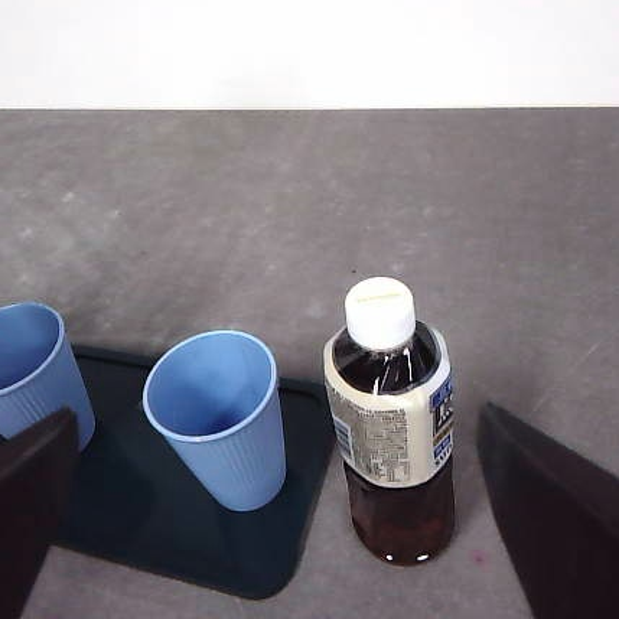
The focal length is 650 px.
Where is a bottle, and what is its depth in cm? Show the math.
Position in the image: (385, 362)
Endpoints: (335, 427), (452, 414)
Size in pixels = √((452 − 335)² + (427 − 414)²) = 118 px
Real size ≈ 5.8 cm
Depth = focal length × real size / size in pixels = 650 × 5.8 / 118 = 31.9 cm
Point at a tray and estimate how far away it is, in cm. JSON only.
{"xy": [139, 511], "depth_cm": 45.6}
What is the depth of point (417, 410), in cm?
29.6
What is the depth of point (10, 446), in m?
0.103
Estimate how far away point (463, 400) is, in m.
0.480
